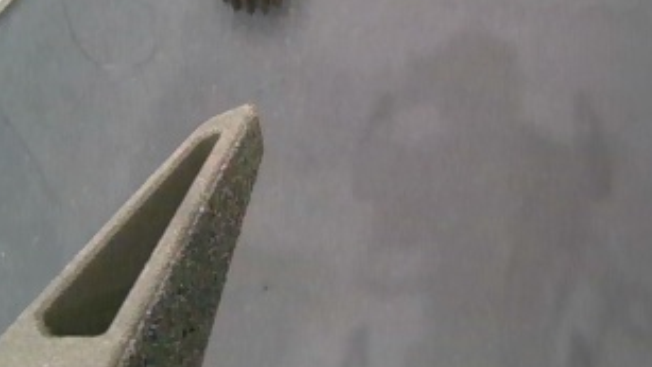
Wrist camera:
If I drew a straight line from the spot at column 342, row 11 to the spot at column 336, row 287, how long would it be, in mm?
Approximately 153 millimetres.

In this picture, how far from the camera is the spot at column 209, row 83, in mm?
The camera is 388 millimetres from the spot at column 209, row 83.

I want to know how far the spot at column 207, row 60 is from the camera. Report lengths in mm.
That's 391 millimetres.

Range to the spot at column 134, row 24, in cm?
I'd say 40.2 centimetres.

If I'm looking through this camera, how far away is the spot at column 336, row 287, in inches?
13.8 inches from the camera.

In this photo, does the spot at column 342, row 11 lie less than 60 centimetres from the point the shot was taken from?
Yes

